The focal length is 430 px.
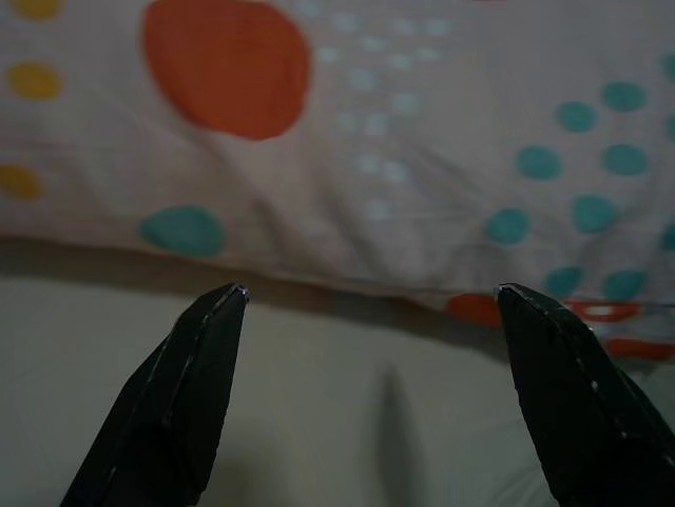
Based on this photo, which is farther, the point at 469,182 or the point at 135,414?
the point at 469,182

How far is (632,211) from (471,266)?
5.9cm

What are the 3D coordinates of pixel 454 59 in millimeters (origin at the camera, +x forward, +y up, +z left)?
(164, 74, -44)

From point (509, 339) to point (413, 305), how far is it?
10.4 cm

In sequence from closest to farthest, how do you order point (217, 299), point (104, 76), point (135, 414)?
1. point (135, 414)
2. point (217, 299)
3. point (104, 76)

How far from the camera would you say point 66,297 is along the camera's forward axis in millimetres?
208

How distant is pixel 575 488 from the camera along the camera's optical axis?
0.074 m

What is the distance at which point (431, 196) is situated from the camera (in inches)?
6.16

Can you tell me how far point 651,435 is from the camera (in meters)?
0.063

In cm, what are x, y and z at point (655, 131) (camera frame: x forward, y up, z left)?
(15.6, 4.5, -11.4)

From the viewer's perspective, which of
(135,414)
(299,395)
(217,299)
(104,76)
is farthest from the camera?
(299,395)

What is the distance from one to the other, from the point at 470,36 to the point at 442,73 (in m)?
0.021

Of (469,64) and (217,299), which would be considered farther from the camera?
(469,64)

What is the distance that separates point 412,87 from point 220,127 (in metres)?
0.071

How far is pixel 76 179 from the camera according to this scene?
0.153 metres

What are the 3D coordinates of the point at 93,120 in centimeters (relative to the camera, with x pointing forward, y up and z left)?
(14.7, 4.6, 8.3)

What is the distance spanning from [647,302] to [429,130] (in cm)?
10.5

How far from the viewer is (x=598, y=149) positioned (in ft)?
0.510

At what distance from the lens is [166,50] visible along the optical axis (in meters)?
0.148

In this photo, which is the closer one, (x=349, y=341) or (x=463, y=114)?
(x=463, y=114)

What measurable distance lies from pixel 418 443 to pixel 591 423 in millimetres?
120

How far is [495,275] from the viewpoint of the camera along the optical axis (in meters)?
0.160

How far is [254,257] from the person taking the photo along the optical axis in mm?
167
